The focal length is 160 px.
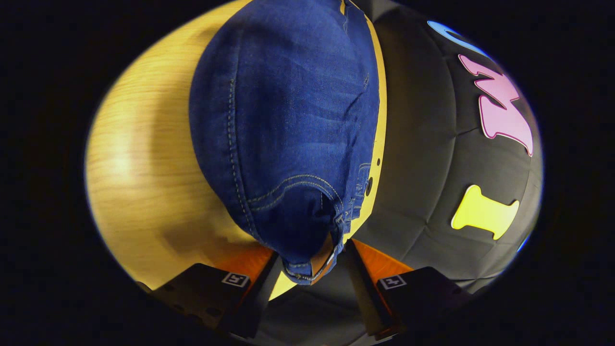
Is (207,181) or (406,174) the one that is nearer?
(207,181)

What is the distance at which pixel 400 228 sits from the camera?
1.443ft

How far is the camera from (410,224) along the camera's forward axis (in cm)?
41.3

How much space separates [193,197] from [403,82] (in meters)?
0.592

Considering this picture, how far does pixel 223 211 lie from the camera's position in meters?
0.083

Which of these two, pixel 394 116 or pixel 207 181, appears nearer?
pixel 207 181

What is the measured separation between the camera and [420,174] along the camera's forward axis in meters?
0.378

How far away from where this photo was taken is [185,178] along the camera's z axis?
0.202 feet

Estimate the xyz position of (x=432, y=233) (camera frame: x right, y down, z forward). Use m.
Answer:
(0.413, 0.216, 0.355)

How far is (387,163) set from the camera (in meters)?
0.456

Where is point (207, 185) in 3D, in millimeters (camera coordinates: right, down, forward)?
(-56, 5, 73)

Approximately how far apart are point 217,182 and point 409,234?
57.3 centimetres

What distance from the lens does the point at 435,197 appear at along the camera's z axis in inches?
13.60

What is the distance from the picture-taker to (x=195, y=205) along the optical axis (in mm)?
68

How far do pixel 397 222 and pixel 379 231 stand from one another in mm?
84

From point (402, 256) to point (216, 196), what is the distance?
64.5cm

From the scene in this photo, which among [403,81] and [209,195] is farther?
[403,81]
